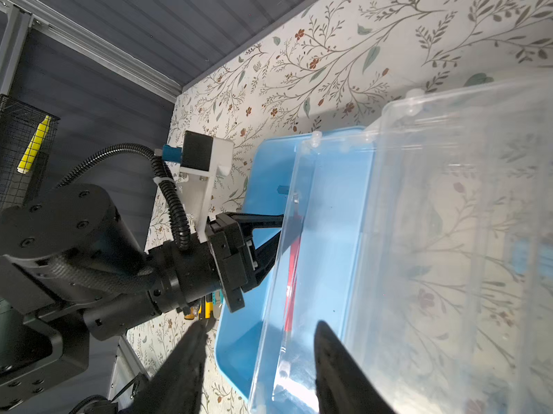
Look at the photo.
Find the distance between pixel (466,15) and the camera.
Roughly 23.6 centimetres from the viewpoint.
Pixel (484,245) — depth?
It's roughly 20.0 centimetres from the lens.
How much distance lies between pixel (484,245) and pixel (40,132), point to point?
69.4 centimetres
Pixel (53,88) is further than pixel (528,203) by how much?
That's about 35.1 centimetres.
